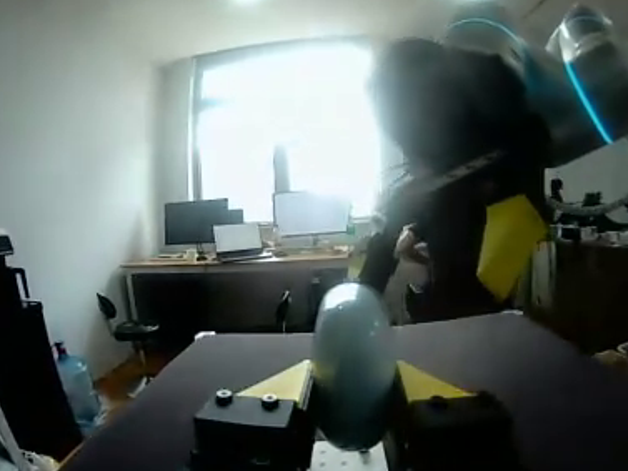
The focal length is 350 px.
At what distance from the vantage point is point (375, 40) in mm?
2723

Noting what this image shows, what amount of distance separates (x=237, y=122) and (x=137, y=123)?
87.8 centimetres

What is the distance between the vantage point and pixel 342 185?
2.833 m

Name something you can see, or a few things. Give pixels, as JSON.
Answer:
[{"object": "case", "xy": [352, 361]}]

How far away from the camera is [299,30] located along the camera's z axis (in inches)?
100.66

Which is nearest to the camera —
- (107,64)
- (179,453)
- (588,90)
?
(588,90)

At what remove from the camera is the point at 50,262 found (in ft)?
5.379

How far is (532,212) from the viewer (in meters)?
0.122

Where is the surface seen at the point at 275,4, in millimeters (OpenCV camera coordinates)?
(-324, -1680, 2149)

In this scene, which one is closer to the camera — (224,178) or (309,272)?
(309,272)

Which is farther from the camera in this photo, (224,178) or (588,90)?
(224,178)

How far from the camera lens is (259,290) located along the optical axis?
2.618m

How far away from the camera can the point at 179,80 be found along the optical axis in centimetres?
288.5

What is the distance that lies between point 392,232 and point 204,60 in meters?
3.288

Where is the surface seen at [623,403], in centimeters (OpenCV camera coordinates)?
(34.7, 19.9, 24.7)

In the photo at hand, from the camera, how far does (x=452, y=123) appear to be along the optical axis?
0.642 feet

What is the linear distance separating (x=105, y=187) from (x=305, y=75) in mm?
1842

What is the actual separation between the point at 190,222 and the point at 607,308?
281.5 centimetres
